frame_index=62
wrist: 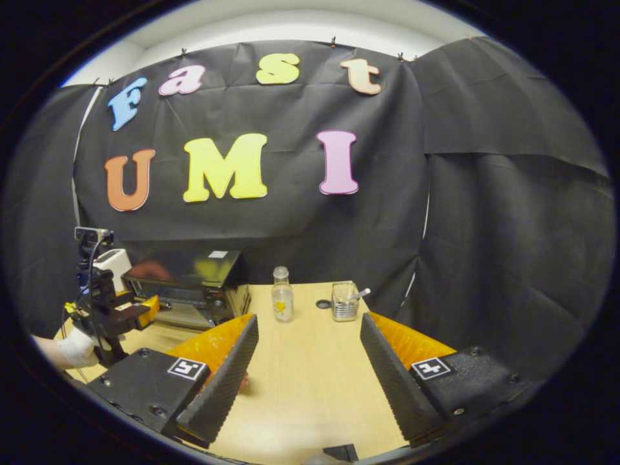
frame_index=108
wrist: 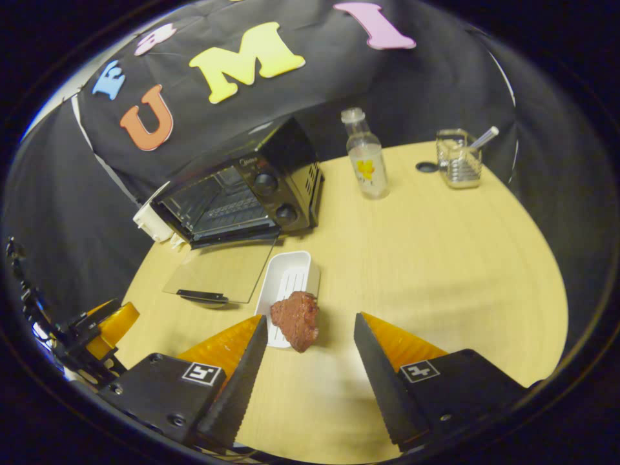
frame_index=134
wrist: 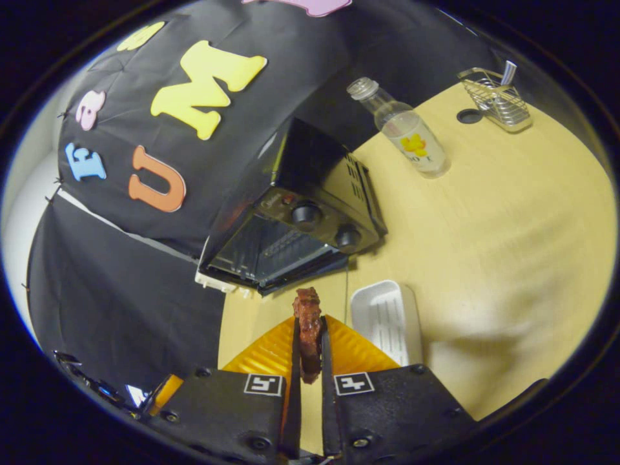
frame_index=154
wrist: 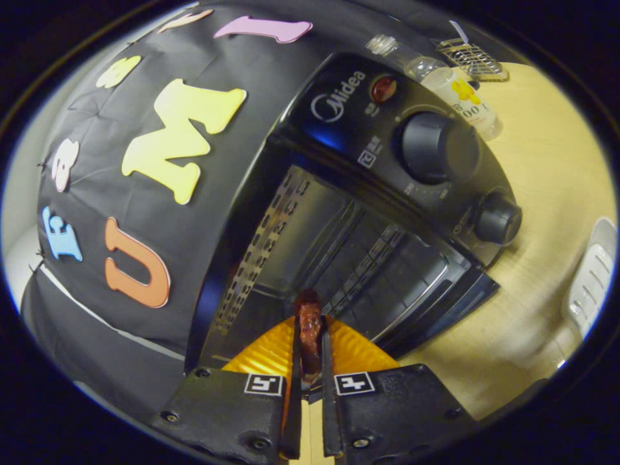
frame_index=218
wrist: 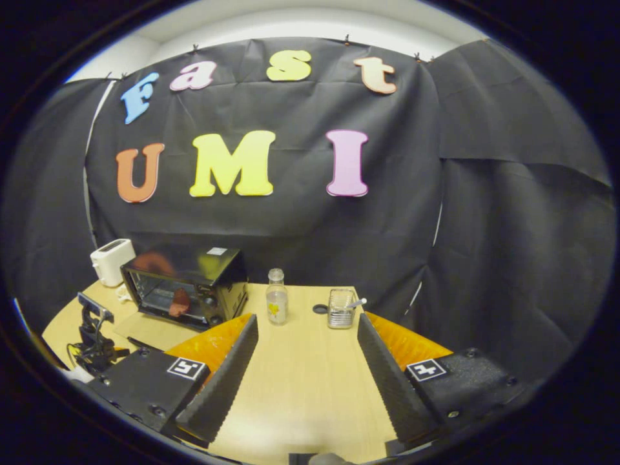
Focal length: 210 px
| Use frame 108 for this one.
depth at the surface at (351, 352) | 20.3 cm. |
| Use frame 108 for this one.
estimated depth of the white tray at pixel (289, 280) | 30.6 cm. |
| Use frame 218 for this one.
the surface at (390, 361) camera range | 7.7 cm. |
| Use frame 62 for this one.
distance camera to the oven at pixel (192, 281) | 42.8 cm. |
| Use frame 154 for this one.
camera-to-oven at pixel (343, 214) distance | 48.9 cm. |
